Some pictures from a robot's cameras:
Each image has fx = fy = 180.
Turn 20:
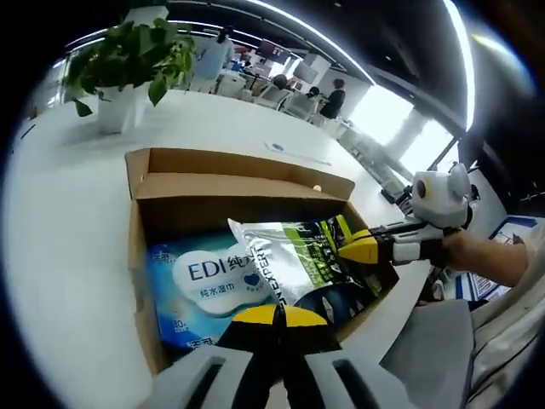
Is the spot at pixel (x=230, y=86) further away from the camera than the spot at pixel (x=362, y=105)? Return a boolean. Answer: false
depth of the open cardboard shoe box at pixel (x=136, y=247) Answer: 9.5 cm
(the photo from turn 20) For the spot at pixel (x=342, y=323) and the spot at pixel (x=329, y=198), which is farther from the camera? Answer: the spot at pixel (x=329, y=198)
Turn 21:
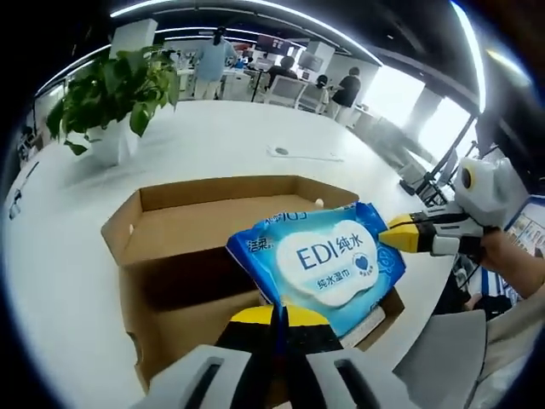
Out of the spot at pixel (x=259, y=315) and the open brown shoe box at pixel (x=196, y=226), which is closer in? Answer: the spot at pixel (x=259, y=315)
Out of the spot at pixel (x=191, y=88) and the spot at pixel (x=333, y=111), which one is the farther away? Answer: the spot at pixel (x=333, y=111)
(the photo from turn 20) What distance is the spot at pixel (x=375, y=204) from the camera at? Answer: 63.1 cm
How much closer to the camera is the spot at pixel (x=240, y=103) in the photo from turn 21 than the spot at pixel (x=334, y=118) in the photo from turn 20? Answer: 220.0 cm
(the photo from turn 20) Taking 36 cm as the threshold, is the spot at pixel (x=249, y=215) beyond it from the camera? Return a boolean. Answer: false
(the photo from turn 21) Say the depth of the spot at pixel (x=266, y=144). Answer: 51.3 cm
